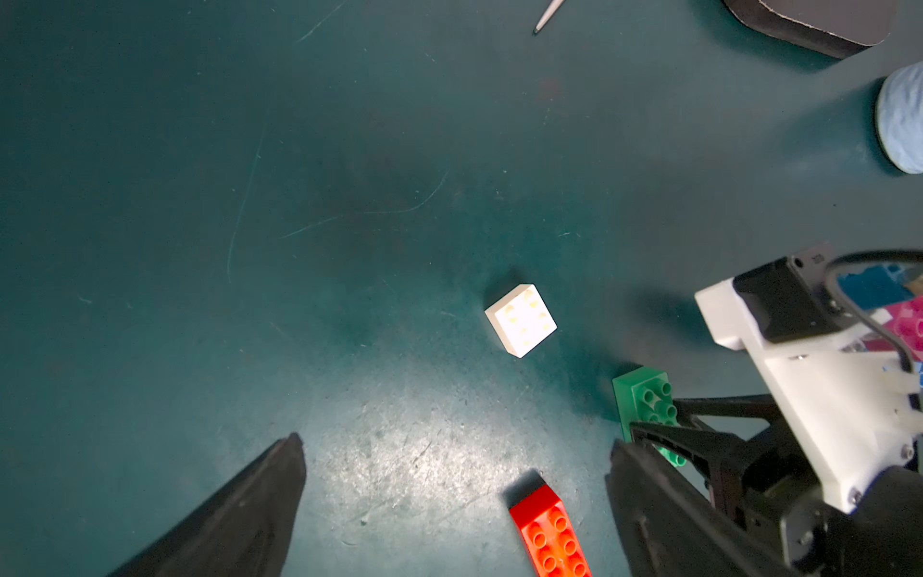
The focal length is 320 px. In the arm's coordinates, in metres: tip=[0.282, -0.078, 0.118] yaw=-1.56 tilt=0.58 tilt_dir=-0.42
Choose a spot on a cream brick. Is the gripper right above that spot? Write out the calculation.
Cream brick: pixel (520, 320)
Where the gripper would land: (412, 377)
Gap right in the image: about 0.063 m
Gap up in the image: about 0.032 m
Image right, in the arm's axes = (cos(yaw), sin(yaw)) = (cos(-1.56), sin(-1.56)) = (0.011, -1.000)
Image up, in the arm's axes = (-sin(yaw), cos(yaw)) = (1.000, 0.011)
Move = gap right * image right + gap up * image up = 0.063 * (0.011, -1.000) + 0.032 * (1.000, 0.011) = (0.033, -0.063) m
Goal = tip + move = (0.282, -0.078) + (0.033, -0.063) = (0.315, -0.141) m
Distance to move = sqrt(0.033^2 + (-0.063)^2) = 0.071 m
Lined up (within 0.02 m)? 0.071 >= 0.02, so no
